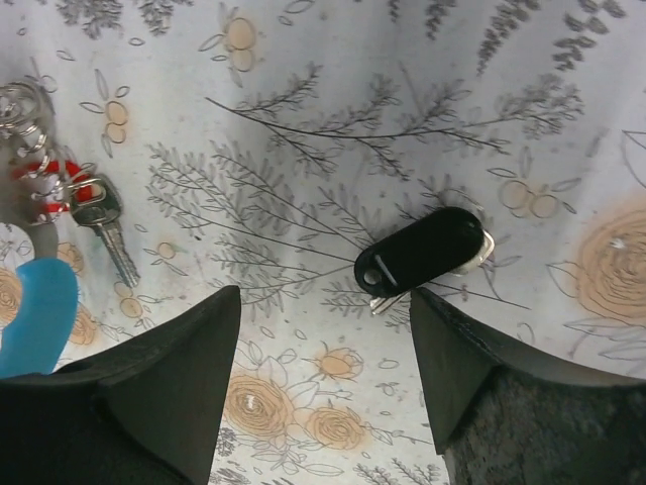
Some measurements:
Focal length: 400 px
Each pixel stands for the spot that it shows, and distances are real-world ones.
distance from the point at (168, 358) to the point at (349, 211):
83 millimeters
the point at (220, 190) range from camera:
154 millimeters
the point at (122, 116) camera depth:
152 millimeters
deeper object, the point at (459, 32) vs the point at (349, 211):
the point at (349, 211)
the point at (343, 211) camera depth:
145 millimeters
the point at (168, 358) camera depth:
83 millimeters
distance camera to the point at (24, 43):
151 millimeters
